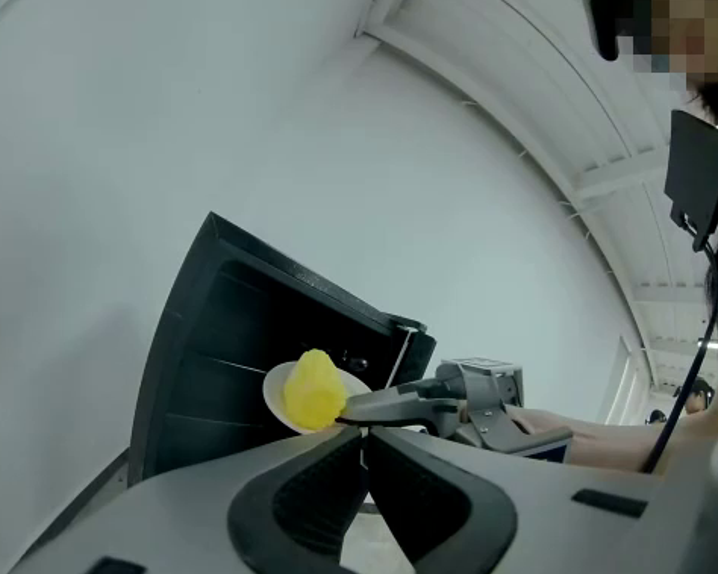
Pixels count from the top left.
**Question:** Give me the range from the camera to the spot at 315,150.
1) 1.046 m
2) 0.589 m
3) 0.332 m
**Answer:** 1

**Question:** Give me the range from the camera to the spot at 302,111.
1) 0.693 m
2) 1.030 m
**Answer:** 2

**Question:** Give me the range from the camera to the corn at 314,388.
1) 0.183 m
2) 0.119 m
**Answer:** 1

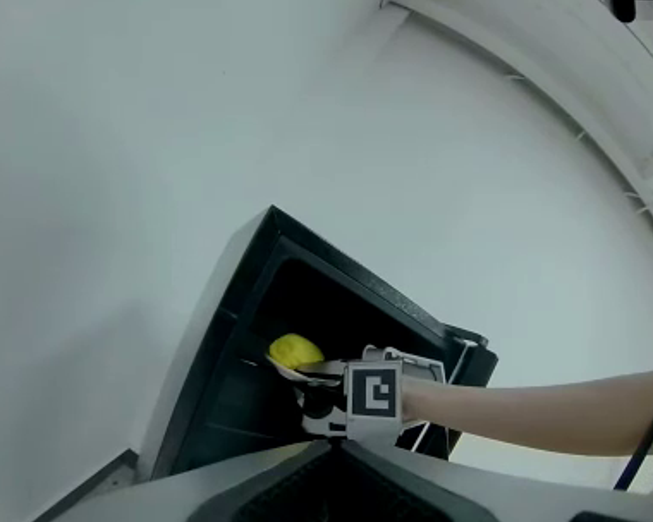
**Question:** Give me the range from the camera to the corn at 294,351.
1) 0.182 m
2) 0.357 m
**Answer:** 2

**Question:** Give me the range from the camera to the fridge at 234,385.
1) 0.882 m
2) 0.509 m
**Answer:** 2

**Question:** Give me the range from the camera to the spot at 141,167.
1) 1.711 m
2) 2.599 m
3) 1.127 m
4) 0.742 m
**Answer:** 4

